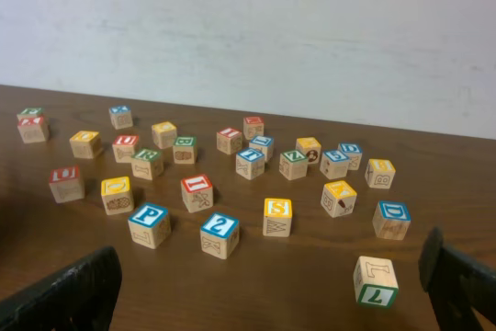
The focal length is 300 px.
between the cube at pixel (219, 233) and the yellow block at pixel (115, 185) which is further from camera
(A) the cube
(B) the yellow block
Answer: B
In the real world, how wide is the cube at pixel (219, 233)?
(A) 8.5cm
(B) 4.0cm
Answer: B
